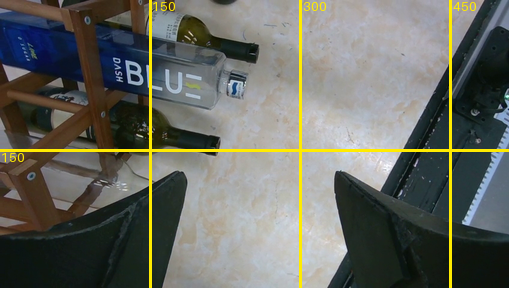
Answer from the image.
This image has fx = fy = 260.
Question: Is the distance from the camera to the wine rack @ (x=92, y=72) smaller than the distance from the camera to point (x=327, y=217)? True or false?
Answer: True

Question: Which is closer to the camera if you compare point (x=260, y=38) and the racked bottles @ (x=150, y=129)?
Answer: The racked bottles @ (x=150, y=129)

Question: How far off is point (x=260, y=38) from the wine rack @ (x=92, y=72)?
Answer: Approximately 12.3 inches

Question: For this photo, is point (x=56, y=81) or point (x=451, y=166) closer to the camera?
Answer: Point (x=56, y=81)

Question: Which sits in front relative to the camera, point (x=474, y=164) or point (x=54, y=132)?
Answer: Point (x=54, y=132)

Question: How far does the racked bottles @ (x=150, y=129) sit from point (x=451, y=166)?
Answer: Approximately 20.2 inches

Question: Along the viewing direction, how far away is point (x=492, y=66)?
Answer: Approximately 17.9 inches

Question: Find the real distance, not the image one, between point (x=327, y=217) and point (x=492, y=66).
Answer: Approximately 15.6 inches

